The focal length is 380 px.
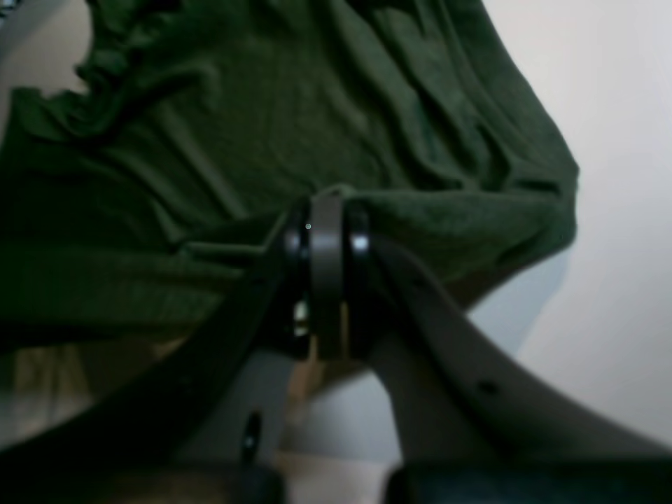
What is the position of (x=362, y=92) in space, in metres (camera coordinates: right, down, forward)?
(0.016, -0.094, 0.227)

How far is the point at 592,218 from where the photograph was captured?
17.1 centimetres

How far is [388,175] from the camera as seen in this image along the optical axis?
8.30 inches

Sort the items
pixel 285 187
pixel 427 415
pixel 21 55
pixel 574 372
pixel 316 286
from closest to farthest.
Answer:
pixel 427 415 < pixel 316 286 < pixel 574 372 < pixel 285 187 < pixel 21 55

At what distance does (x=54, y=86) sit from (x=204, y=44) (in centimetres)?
31.0

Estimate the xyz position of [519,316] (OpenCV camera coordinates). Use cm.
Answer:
(8.5, 3.0, 17.7)

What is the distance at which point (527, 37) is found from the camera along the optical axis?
0.202 metres

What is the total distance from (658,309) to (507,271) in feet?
0.194

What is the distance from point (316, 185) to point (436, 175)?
0.242ft

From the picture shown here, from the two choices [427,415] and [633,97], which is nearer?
[427,415]

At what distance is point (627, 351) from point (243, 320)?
0.163m

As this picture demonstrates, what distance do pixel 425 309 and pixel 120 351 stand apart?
274 mm

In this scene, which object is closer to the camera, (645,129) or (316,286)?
(316,286)

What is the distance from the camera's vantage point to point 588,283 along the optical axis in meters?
0.167

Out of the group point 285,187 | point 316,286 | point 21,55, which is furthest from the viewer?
point 21,55

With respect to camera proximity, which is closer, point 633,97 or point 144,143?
point 633,97

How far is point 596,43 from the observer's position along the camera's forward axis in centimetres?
18.6

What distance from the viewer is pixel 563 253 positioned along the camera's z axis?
17.4 cm

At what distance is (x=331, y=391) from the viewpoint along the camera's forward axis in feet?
0.682

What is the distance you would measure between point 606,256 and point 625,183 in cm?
3.4

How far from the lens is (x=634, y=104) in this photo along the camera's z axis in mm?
173

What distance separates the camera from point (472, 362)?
0.199ft

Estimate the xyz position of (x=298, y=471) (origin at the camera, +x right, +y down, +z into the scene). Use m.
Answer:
(-0.020, 0.119, 0.207)
